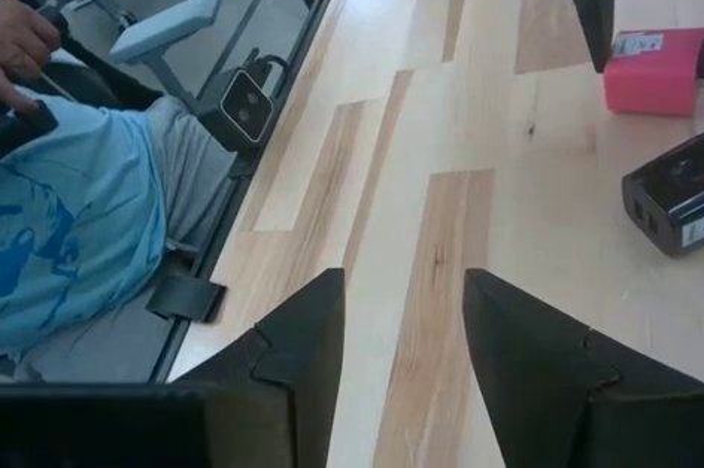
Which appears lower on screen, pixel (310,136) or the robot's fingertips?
the robot's fingertips

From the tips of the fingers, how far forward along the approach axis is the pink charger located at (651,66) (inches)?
5.5

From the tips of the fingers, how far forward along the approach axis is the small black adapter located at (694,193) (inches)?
3.1

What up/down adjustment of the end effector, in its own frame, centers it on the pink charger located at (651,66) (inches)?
up by 1.5

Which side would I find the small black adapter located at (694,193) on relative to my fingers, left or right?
right

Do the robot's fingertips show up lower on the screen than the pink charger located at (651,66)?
yes

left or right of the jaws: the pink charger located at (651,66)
right

